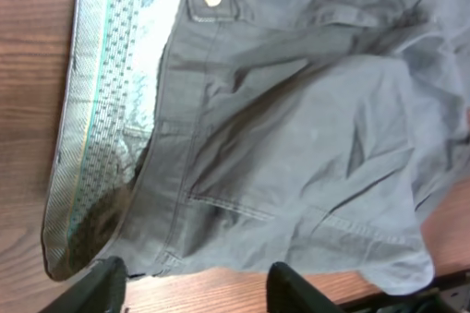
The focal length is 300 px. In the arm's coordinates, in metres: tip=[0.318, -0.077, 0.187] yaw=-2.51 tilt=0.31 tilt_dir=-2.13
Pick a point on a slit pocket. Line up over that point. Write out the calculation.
Slit pocket: at (232, 205)
Where the gripper would land: (137, 136)
Error right in the picture ≈ 0.073 m
Error up in the picture ≈ -0.055 m
Picture right, in the arm's axes = (cos(yaw), sin(yaw)) = (cos(-2.51), sin(-2.51)) = (-0.807, -0.590)
Picture up, in the arm's axes = (-sin(yaw), cos(yaw)) = (0.590, -0.807)
Move = error right × picture right + error up × picture up = 0.073 × (-0.807, -0.590) + (-0.055) × (0.590, -0.807) = (-0.091, 0.001) m
New position = tip + move = (0.318, -0.077) + (-0.091, 0.001) = (0.227, -0.076) m
Distance to move = √((-0.091)² + 0.001²) = 0.091 m
Lined up to begin with (within 0.02 m)? 0.091 ≥ 0.02, so no
